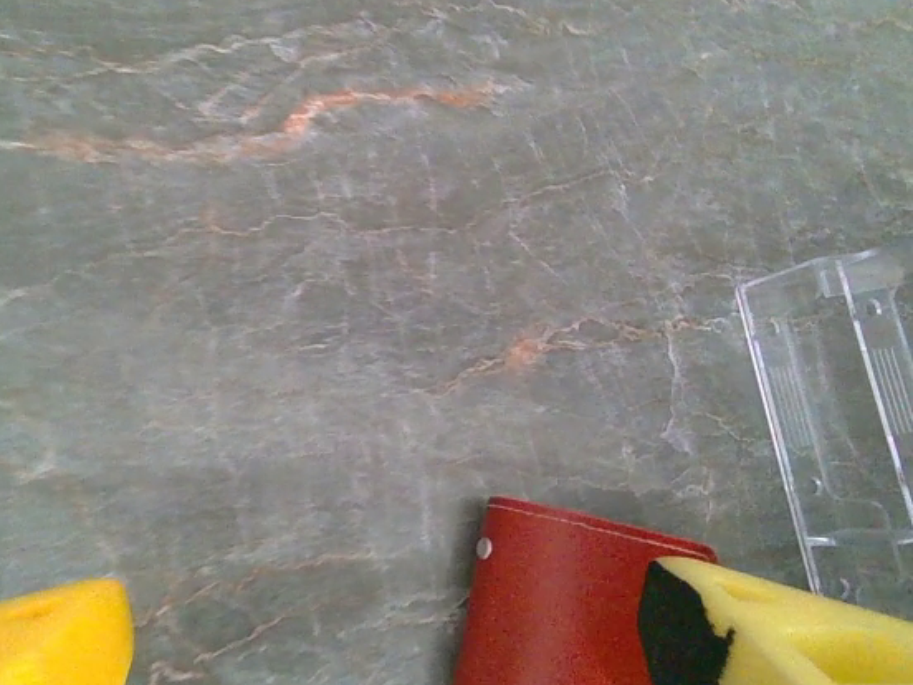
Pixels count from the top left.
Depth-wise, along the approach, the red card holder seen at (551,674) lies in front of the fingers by 6 centimetres.
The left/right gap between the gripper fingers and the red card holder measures 5 centimetres to the right.
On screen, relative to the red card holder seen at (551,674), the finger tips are higher.
